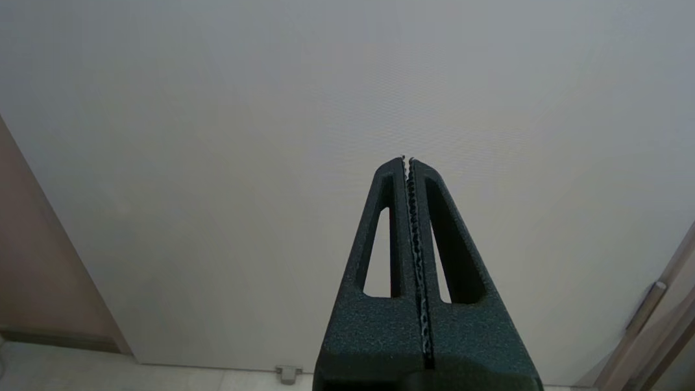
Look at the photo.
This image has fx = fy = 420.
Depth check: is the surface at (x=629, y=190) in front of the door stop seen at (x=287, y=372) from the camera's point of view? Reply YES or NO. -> YES
